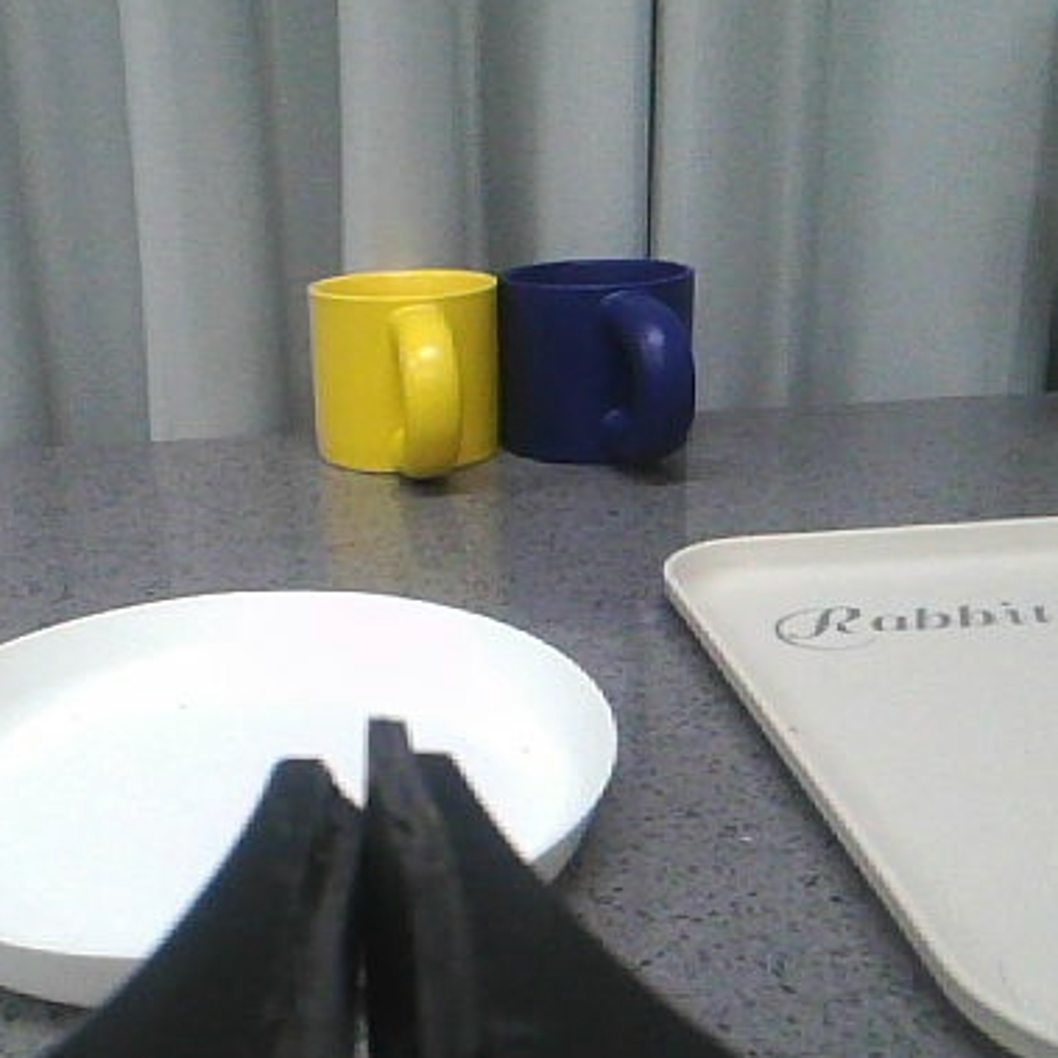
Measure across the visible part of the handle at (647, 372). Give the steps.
Physical span: about 7.2 cm
Opposite edges: (646, 293), (650, 461)
Apparent span = sqrt((650 - 646)^2 + (461 - 293)^2) = 168 px
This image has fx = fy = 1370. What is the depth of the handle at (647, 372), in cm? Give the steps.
Depth = focal length * physical span / apparent span = 1370 * 7.2 / 168 = 58.7 cm
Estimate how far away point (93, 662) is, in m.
0.41
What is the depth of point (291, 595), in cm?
43.0
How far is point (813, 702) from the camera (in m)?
0.38
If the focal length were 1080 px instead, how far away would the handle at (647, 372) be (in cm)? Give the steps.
Depth = focal length * physical span / apparent span = 1080 * 7.2 / 168 = 46.3 cm
